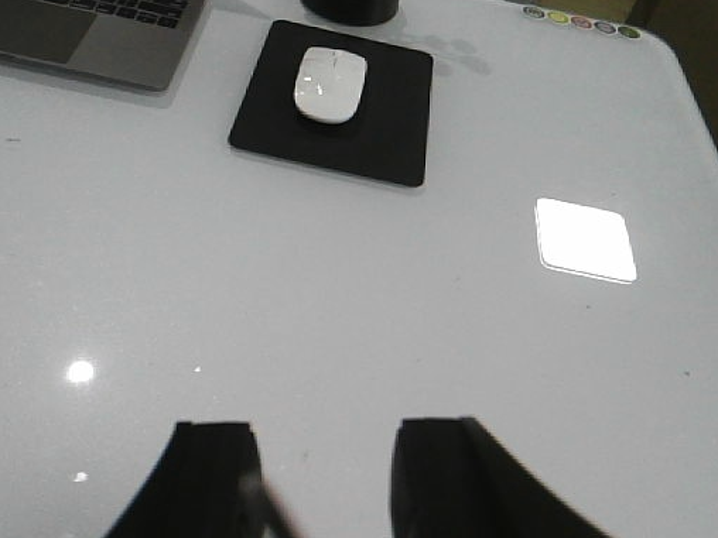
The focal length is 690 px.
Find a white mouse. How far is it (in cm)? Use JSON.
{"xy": [332, 74], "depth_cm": 61.7}
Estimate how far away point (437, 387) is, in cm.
44.6
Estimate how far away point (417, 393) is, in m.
0.44
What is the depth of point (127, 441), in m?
0.39
